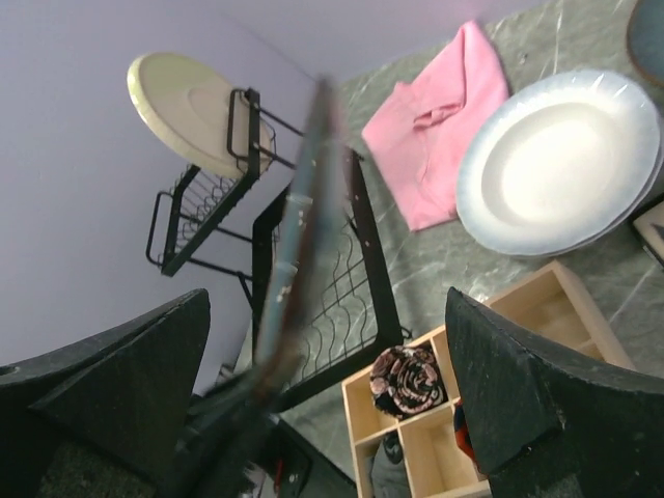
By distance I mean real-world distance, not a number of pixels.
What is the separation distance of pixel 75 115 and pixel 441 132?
0.638 m

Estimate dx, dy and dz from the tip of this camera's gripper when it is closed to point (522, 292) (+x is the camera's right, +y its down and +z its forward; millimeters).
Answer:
(188, 27, 257)

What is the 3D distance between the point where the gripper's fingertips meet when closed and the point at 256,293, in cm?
64.1

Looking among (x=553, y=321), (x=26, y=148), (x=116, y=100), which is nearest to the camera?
(x=553, y=321)

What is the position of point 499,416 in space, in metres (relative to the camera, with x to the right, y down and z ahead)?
(0.037, 0.040, 0.094)

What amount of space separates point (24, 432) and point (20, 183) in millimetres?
802

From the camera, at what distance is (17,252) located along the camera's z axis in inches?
26.91

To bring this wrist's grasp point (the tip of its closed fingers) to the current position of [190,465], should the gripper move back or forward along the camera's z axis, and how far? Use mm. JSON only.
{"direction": "forward", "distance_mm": 65}

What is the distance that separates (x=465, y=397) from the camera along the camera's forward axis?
12.1 cm

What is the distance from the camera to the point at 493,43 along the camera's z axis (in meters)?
0.610

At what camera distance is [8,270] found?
2.225ft

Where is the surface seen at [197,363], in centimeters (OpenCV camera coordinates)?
(-4.7, 3.9, 13.5)

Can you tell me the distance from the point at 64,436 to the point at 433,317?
1.610 ft

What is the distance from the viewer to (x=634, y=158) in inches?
14.12

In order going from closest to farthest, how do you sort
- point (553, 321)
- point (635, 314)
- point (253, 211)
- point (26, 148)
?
point (635, 314), point (553, 321), point (26, 148), point (253, 211)

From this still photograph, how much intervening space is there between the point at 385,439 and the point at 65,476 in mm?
431

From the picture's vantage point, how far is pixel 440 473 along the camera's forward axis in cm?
44.3

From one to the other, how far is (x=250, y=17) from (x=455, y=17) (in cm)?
44.3

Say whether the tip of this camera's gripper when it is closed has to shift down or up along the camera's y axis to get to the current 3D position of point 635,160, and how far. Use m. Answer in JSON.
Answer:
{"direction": "up", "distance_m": 0.095}

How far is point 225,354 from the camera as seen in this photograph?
0.923 m

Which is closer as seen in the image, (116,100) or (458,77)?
(458,77)

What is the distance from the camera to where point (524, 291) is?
1.327 ft

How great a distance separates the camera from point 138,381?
3.80 inches

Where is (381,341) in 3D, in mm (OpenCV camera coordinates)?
(51, 118, 507)

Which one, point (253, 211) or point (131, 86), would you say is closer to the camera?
point (131, 86)

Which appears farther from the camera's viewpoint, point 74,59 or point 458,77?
point 74,59

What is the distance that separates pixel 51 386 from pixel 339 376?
0.519m
